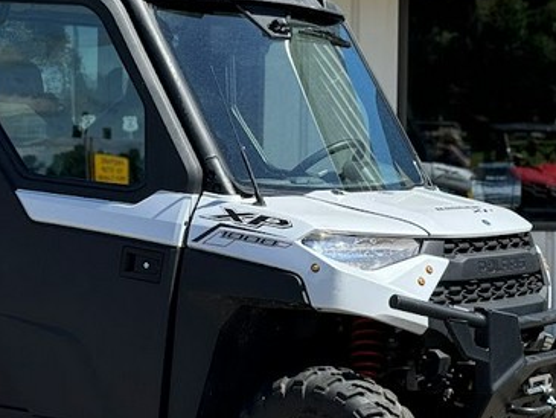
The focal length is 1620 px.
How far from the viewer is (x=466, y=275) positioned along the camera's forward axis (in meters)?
6.22

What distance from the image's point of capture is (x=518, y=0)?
479 inches

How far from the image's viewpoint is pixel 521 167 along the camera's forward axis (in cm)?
1223

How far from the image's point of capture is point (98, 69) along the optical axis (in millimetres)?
6480

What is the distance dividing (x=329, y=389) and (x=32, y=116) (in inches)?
67.9

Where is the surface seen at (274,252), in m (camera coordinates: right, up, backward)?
(-0.01, -0.16, -6.01)

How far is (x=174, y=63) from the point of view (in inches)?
251

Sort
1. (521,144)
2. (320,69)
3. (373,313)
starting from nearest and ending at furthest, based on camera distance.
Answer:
1. (373,313)
2. (320,69)
3. (521,144)

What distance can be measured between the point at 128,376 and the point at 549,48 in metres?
6.59

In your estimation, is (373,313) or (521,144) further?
(521,144)

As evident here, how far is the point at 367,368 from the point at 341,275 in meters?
0.56

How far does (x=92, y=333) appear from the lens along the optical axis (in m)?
6.39

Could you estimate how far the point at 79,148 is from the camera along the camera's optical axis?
6.51 metres

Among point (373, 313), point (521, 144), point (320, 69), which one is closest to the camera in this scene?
point (373, 313)

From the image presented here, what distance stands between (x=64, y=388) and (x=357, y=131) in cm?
167

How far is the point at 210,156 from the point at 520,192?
6.33m

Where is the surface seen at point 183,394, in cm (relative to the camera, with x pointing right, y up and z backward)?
(-37, -72, -626)

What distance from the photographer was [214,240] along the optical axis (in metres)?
6.13

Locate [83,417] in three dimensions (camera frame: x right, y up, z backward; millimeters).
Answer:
(-781, -833, -6453)

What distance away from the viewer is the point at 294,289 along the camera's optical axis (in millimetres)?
5971

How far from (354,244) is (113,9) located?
53.8 inches

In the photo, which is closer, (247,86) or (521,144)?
(247,86)
